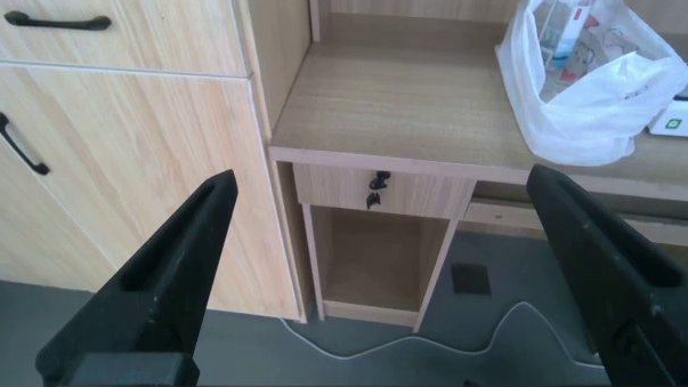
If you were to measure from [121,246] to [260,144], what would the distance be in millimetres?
406

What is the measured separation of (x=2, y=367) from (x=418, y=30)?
1129mm

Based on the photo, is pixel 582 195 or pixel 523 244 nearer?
pixel 582 195

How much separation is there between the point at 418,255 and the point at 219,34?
71.3 centimetres

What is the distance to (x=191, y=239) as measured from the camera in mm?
95

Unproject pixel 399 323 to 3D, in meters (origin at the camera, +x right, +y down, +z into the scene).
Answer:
(0.136, 0.319, 0.908)

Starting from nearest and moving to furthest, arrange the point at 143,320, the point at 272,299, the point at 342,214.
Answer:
the point at 143,320 → the point at 272,299 → the point at 342,214

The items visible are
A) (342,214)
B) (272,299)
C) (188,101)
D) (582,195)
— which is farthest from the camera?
(342,214)

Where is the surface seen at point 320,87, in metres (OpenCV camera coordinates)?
(-0.038, -0.166, 0.588)

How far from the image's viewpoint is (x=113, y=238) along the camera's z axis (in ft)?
2.256

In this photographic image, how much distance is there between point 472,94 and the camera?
0.583 meters

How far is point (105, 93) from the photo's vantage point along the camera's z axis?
1.513 feet

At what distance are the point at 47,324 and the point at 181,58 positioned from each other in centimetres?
82.8

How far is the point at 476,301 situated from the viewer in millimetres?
971

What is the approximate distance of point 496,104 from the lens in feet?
1.868

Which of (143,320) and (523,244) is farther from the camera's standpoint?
(523,244)

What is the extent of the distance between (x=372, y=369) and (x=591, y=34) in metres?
0.786

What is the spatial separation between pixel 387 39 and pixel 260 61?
1.046 ft

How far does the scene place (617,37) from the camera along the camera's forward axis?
1.815ft

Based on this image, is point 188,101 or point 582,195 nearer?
point 582,195

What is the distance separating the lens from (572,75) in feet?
1.848

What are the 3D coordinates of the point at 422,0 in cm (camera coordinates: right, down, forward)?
(15.0, -36.8, 71.2)

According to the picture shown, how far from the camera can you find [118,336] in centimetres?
7.0
